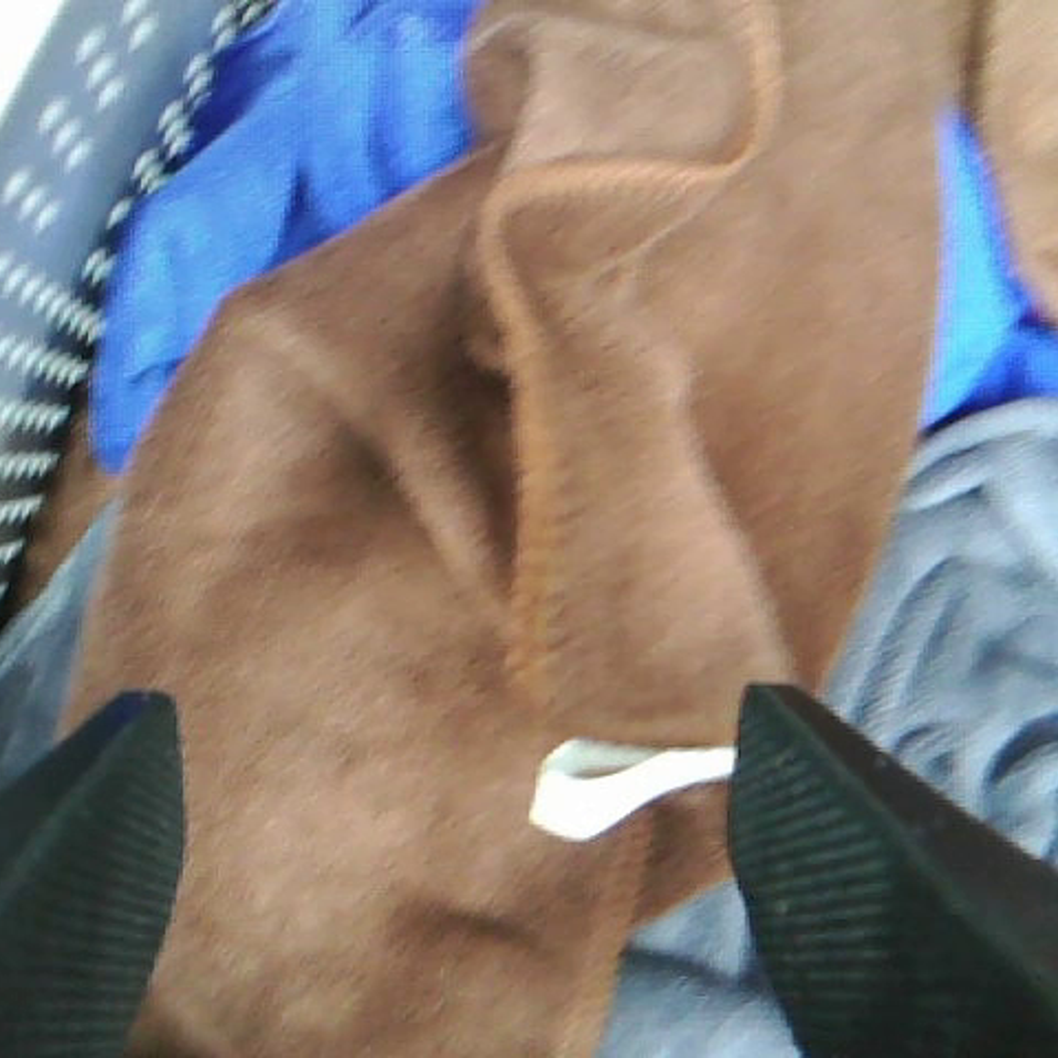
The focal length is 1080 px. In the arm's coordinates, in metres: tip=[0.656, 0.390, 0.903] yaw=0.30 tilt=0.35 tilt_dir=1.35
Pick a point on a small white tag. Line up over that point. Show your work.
Small white tag: at (594, 783)
Spot straight below the gripper: (378, 643)
Gap right in the picture ≈ 0.030 m
Gap up in the picture ≈ -0.017 m
Picture right, in the arm's axes = (cos(yaw), sin(yaw)) = (cos(0.30), sin(0.30)) = (0.955, 0.296)
Picture up, in the arm's axes = (-sin(yaw), cos(yaw)) = (-0.296, 0.955)
Move = gap right × picture right + gap up × picture up = 0.030 × (0.955, 0.296) + (-0.017) × (-0.296, 0.955) = (0.034, -0.007) m
Target = tip + move = (0.656, 0.390) + (0.034, -0.007) = (0.690, 0.383) m
Length of the move = √(0.034² + (-0.007)²) = 0.035 m
Already lined up (within 0.02 m)? 0.035 ≥ 0.02, so no
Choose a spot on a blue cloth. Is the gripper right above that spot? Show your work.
Blue cloth: at (333, 111)
Spot straight below the gripper: (378, 643)
Gap right in the picture ≈ -0.005 m
Gap up in the picture ≈ 0.096 m
Picture right, in the arm's axes = (cos(yaw), sin(yaw)) = (cos(0.30), sin(0.30)) = (0.955, 0.296)
Picture up, in the arm's axes = (-sin(yaw), cos(yaw)) = (-0.296, 0.955)
Move = gap right × picture right + gap up × picture up = -0.005 × (0.955, 0.296) + 0.096 × (-0.296, 0.955) = (-0.033, 0.090) m
Target = tip + move = (0.656, 0.390) + (-0.033, 0.090) = (0.623, 0.480) m
Length of the move = √((-0.033)² + 0.090²) = 0.096 m
Lined up (within 0.02 m)? 0.096 ≥ 0.02, so no
